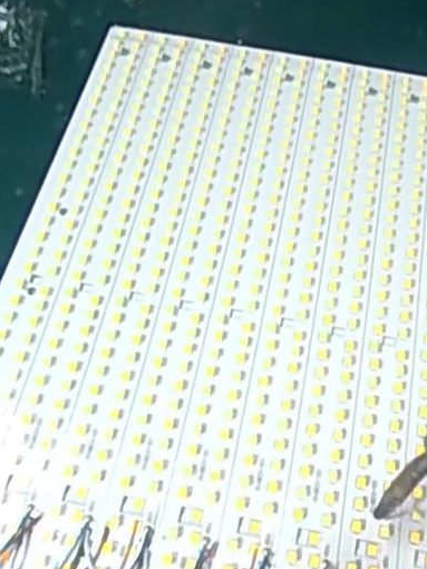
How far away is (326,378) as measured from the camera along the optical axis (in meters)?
0.26

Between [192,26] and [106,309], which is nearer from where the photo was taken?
[106,309]

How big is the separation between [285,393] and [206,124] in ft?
0.40

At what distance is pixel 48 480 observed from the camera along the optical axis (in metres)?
0.24

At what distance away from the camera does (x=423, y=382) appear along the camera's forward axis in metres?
0.26

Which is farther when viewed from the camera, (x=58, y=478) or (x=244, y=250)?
(x=244, y=250)

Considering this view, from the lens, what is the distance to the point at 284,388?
254mm

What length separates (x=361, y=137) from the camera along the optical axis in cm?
30.8

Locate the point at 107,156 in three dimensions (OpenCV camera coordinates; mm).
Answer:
(-41, -51, 305)

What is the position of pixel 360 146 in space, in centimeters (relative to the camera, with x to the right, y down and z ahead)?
(6.0, -5.6, 30.6)

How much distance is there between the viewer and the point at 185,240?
285 mm

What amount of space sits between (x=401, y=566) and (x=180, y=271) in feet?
0.41

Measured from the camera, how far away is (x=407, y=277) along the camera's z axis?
0.903ft

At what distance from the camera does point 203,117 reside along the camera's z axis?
314 mm

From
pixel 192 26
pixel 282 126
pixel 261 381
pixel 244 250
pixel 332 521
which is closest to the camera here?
pixel 332 521

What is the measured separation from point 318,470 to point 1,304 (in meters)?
0.12

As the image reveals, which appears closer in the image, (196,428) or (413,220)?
(196,428)

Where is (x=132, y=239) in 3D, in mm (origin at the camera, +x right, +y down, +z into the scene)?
(-30, -17, 285)

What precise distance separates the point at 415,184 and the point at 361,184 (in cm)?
2.2

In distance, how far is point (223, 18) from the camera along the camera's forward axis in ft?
1.27

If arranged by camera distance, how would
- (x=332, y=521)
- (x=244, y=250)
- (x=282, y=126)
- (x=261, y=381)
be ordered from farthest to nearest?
(x=282, y=126)
(x=244, y=250)
(x=261, y=381)
(x=332, y=521)

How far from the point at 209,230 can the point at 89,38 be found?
149 mm

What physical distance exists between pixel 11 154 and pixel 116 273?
99 millimetres
